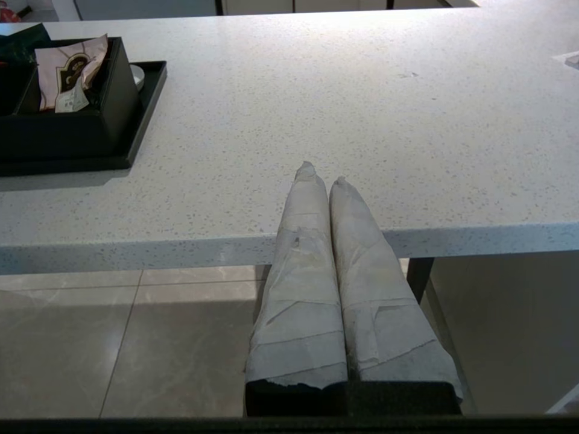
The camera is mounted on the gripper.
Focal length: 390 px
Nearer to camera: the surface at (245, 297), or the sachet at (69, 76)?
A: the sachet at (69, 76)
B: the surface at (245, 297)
A

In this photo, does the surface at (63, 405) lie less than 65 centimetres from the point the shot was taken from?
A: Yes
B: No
B

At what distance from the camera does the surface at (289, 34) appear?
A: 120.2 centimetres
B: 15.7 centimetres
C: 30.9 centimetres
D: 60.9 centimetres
D

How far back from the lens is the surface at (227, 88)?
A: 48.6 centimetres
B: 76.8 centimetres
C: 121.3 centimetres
A

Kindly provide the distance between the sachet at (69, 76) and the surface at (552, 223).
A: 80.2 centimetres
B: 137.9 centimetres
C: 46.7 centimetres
C

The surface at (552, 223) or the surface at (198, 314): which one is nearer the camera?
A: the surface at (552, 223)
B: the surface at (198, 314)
A

